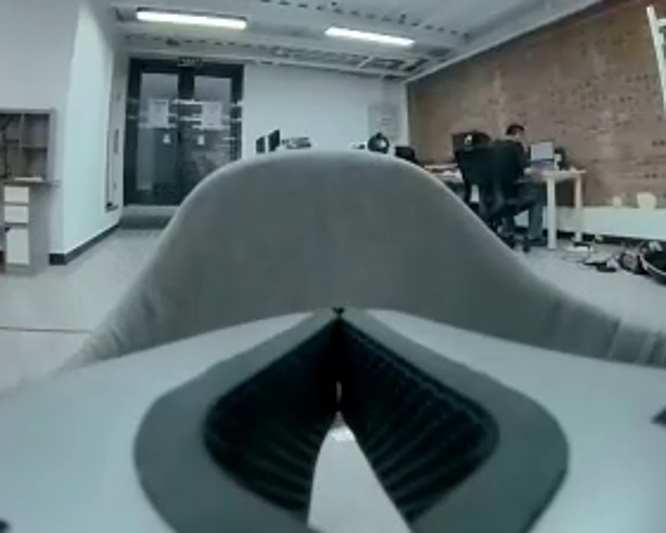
Input: The spot at (x=325, y=10) farther than the spot at (x=231, y=245) by? No need to be exact.
Output: Roughly 11 ft.
Input: What's the distance to the spot at (x=577, y=221) from the camera position? No need to be exact.
Output: Roughly 12 ft.
Input: Tell me whether the spot at (x=494, y=169) is closer to the camera than the spot at (x=264, y=117).
Output: Yes.
Input: quick q: the spot at (x=242, y=10) under 25 ft from the cam?
Output: Yes.
Input: Could you estimate how far the spot at (x=524, y=20) is from the camera? No need to be exact.
Output: Roughly 11 ft.
